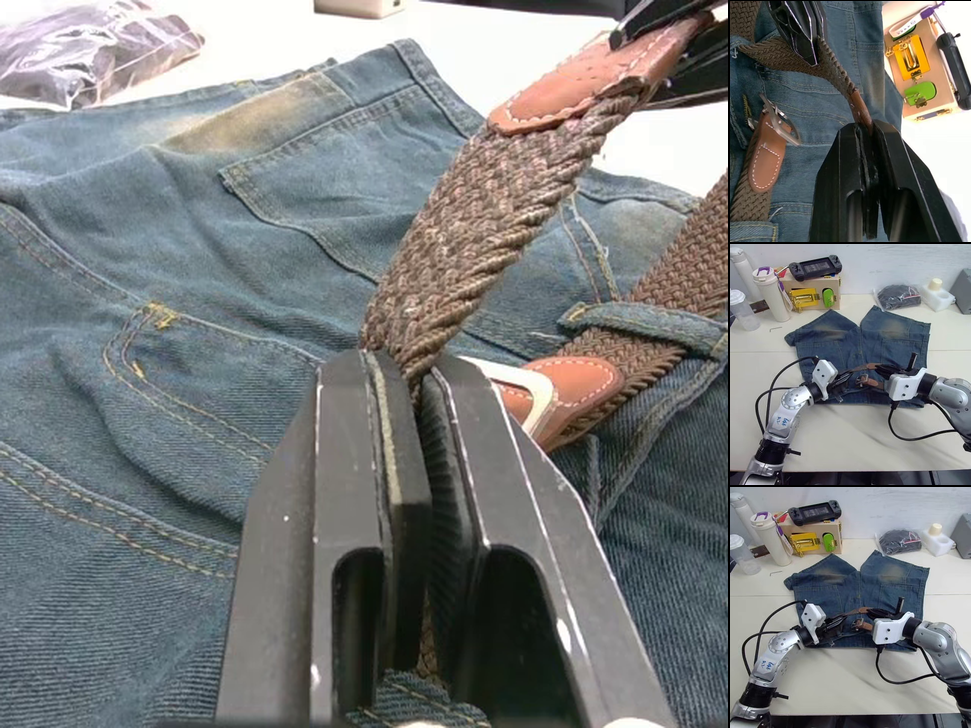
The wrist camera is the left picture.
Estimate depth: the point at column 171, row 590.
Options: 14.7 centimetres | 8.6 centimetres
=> 14.7 centimetres
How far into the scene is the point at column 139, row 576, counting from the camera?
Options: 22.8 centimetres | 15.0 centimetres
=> 15.0 centimetres
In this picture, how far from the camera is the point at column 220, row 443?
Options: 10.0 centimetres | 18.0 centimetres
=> 18.0 centimetres
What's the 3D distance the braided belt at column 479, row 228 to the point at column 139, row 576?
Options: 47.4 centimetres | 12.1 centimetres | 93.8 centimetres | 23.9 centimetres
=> 12.1 centimetres
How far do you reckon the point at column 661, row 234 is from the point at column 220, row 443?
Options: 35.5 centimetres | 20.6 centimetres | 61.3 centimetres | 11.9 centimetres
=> 20.6 centimetres
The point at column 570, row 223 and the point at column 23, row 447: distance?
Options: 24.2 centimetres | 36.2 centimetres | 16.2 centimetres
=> 24.2 centimetres
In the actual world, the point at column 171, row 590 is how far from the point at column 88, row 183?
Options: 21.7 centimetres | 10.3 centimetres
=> 21.7 centimetres
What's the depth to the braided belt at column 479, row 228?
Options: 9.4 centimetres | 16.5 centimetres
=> 9.4 centimetres
